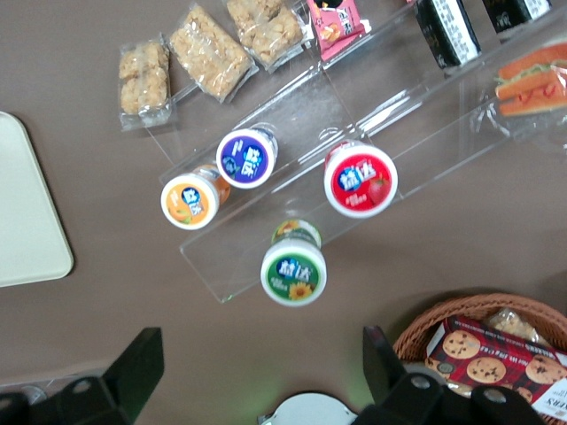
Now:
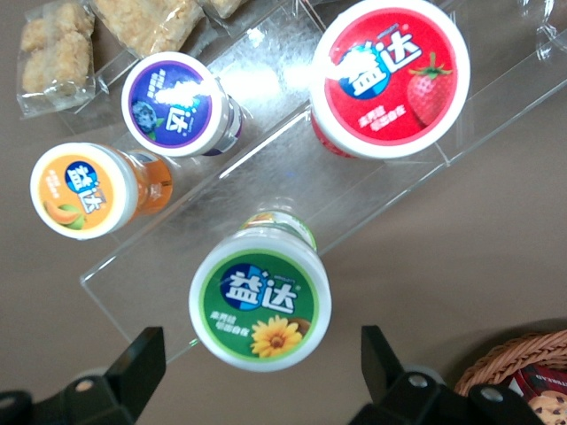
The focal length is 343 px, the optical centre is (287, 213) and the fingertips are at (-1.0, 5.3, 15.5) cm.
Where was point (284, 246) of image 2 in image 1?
[306, 252]
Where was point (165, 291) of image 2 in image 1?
[229, 257]
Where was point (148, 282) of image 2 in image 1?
[220, 252]
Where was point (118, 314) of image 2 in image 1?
[201, 271]
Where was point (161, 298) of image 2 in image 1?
[227, 261]
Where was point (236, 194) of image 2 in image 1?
[275, 206]
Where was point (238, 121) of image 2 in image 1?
[277, 154]
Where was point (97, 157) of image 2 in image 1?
[200, 184]
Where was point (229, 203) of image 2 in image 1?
[271, 211]
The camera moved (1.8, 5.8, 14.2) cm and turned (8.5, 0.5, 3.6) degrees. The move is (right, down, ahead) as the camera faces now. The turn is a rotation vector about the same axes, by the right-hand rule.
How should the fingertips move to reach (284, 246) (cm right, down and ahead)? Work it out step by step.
In image 1: (306, 252)
Lens distortion: small
With the camera's turn undone = (306, 252) rotated by (-8.5, -0.5, -3.6) degrees = (308, 304)
Parallax in y = 304 - 246 = 58 px
Pixels from centre = 304 - 213 = 91 px
Depth = (focal length * move down - pixels from centre * move ahead) / parallax = (343 * 5.8 - 91 * 14.2) / 58 = (1989.4 - 1292.2) / 58 = 697.2 / 58 = 12.0 cm
Right of the camera = (x - centre x) * depth / focal length = (284 - 287) * 12.0 / 343 = -0.1 cm
Down from the camera = (y - centre y) * depth / focal length = (246 - 213) * 12.0 / 343 = 1.2 cm
Offset = (right, down, depth) - fingertips = (-0.1, 1.2, 12.0) - (-1.0, 5.3, 15.5) = (0.9, -4.1, -3.5) cm
Is that point where the fingertips would close? no
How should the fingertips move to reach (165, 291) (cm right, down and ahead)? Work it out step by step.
In image 1: (229, 257)
Lens distortion: small
With the camera's turn undone = (229, 257) rotated by (-8.5, -0.5, -3.6) degrees = (229, 314)
Parallax in x = 229 - 165 = 64 px
Pixels from centre = 229 - 287 = -58 px
Depth = (focal length * move right - pixels from centre * move ahead) / parallax = (343 * 1.8 - (-58) * 14.2) / 64 = (617.4 - (-823.6)) / 64 = 1441 / 64 = 22.5 cm
Right of the camera = (x - centre x) * depth / focal length = (165 - 287) * 22.5 / 343 = -8.0 cm
Down from the camera = (y - centre y) * depth / focal length = (291 - 213) * 22.5 / 343 = 5.1 cm
Offset = (right, down, depth) - fingertips = (-8.0, 5.1, 22.5) - (-1.0, 5.3, 15.5) = (-7.0, -0.2, 7.0) cm
Is that point where the fingertips would close? no
